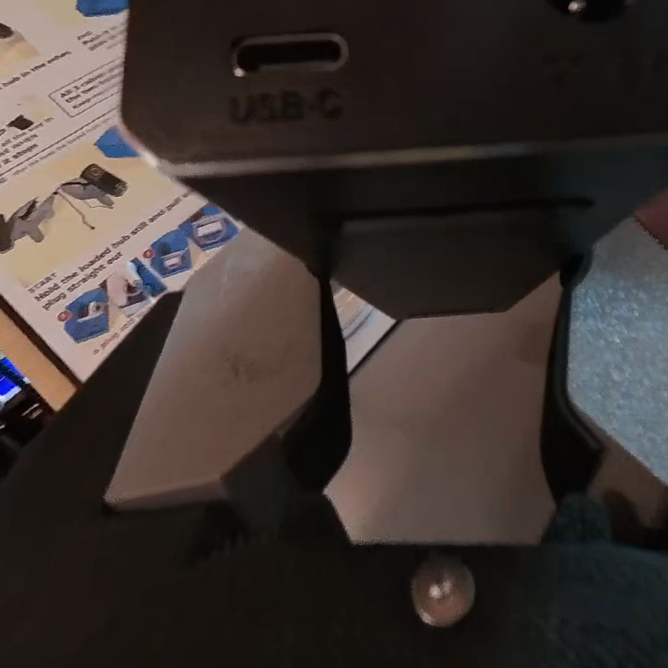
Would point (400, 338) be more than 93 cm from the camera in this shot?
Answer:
No
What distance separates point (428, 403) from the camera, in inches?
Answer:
12.8 in
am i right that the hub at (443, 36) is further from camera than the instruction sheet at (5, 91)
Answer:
No
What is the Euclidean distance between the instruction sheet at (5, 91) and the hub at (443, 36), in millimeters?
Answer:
456 mm
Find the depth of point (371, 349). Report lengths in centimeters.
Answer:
43.1 cm
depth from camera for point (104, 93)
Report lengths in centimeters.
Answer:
40.1 cm
